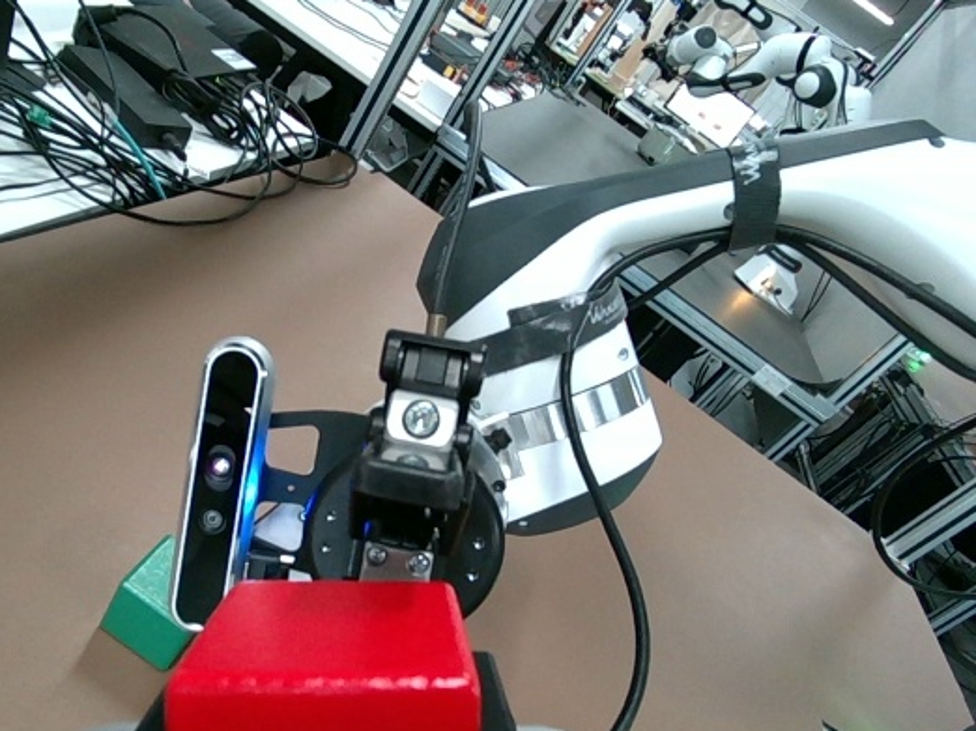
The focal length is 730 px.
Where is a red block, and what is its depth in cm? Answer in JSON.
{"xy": [326, 698], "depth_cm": 11.4}
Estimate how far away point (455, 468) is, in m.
0.226
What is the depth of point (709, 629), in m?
0.799
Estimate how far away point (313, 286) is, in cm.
90.9
